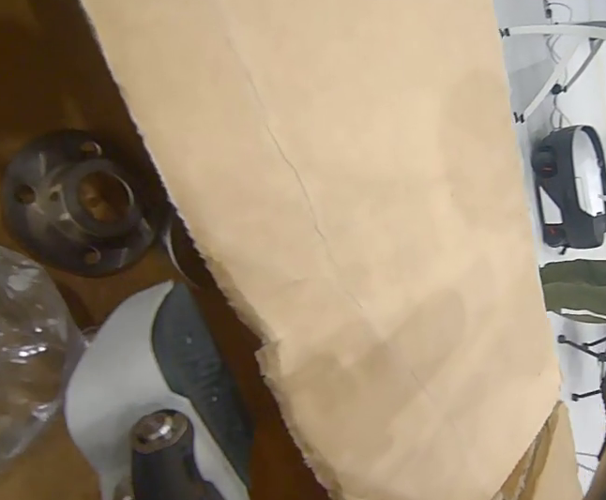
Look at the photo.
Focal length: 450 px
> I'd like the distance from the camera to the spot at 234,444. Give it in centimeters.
Depth: 10.1 centimeters.
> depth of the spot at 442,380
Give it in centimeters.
Looks like 13.5 centimeters.
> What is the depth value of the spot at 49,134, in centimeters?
I'd estimate 19.6 centimeters.
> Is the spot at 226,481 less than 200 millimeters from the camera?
Yes
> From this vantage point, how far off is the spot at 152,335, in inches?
3.8 inches or so.
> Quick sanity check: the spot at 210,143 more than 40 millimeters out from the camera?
Yes
